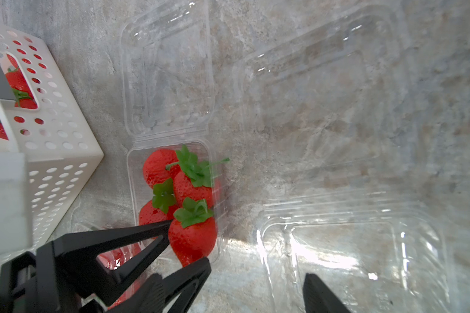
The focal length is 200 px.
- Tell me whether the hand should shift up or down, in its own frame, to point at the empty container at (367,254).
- Down.
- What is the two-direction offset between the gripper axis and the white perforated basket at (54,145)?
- 19.4 centimeters left / 1.3 centimeters up.
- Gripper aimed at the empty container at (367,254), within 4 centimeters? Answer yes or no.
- No.
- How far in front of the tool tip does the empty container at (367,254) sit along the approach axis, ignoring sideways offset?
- Approx. 4.3 centimeters.
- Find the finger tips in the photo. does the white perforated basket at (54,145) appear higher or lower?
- Higher.
